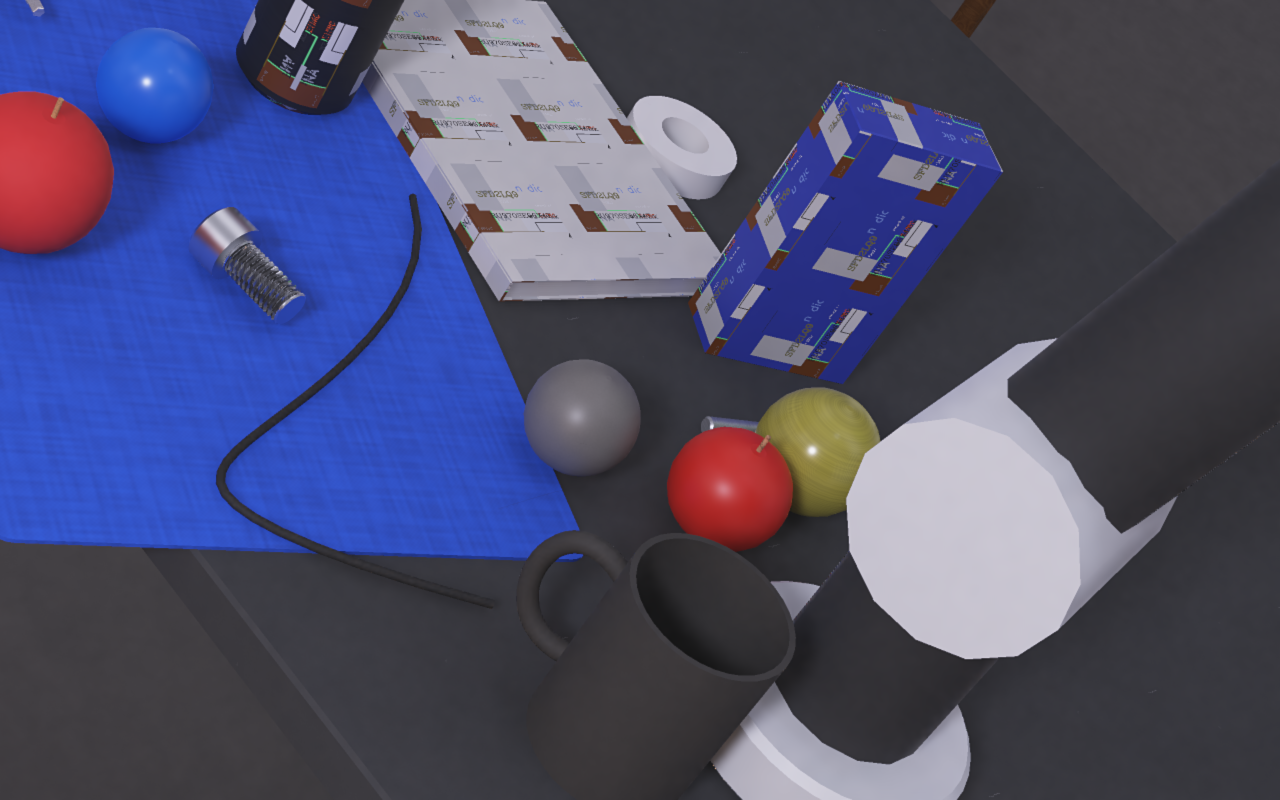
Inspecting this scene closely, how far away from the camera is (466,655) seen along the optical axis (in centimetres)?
102.6

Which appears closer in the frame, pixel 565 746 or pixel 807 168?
pixel 565 746

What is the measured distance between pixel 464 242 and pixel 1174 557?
459 mm

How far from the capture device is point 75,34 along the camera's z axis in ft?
3.945

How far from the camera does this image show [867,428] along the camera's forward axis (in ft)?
3.884

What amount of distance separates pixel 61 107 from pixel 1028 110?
848 mm

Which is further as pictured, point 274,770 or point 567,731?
point 274,770

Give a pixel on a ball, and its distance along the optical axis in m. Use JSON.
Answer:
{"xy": [820, 445], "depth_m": 1.170}

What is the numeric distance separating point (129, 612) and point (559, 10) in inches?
27.37

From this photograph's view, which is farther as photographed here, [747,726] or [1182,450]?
[747,726]

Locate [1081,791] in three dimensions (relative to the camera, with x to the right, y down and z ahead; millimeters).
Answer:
(221, 196, 1167)

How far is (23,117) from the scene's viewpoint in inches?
40.43

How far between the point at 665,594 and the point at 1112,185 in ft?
2.518

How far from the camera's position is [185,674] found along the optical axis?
6.140 feet

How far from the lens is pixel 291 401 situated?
108.4cm

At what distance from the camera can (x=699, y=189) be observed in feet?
4.529

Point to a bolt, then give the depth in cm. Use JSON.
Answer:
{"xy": [244, 262], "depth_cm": 110.4}

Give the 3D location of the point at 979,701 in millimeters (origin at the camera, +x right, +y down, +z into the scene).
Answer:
(171, 152, 1179)

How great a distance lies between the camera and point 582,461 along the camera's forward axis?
1.114 meters
